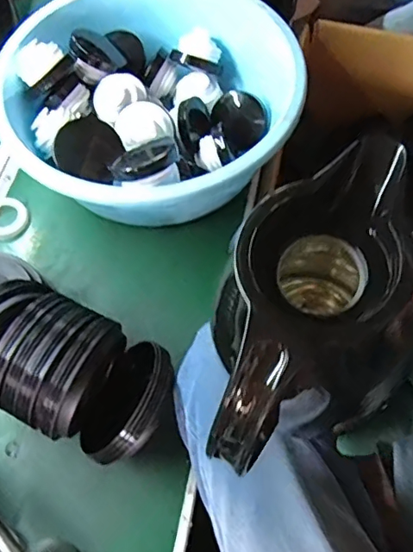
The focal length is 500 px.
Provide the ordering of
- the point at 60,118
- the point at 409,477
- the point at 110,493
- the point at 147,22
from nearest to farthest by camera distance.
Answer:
the point at 409,477 → the point at 110,493 → the point at 60,118 → the point at 147,22

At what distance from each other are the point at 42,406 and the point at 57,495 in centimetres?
12.4

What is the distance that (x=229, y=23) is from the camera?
2.224 feet

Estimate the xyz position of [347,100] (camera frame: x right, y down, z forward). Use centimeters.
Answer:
(24.8, -30.9, 88.2)

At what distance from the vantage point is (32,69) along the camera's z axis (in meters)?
0.615

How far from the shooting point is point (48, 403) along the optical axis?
465 mm

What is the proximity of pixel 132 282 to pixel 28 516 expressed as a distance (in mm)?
278

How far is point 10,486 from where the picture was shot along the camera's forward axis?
528 mm

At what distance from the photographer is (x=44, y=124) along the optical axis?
0.608 m

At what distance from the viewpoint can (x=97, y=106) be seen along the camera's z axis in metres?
0.652

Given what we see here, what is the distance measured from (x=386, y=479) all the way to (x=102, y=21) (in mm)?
662

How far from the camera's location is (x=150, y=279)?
64.6 cm

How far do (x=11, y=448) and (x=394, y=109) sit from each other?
0.790m

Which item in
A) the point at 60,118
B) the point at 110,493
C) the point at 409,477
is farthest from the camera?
the point at 60,118

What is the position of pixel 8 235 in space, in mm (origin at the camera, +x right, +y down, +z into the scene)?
(-259, -53, 653)

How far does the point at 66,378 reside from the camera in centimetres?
47.0

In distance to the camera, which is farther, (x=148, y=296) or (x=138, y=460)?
(x=148, y=296)

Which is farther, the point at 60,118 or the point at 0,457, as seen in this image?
the point at 60,118

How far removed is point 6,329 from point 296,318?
35.3cm

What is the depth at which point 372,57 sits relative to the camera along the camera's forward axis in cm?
83.2

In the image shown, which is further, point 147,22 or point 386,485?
point 147,22

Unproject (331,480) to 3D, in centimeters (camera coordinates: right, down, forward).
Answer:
(10.7, 17.5, 43.9)

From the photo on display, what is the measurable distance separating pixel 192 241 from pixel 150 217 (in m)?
0.085
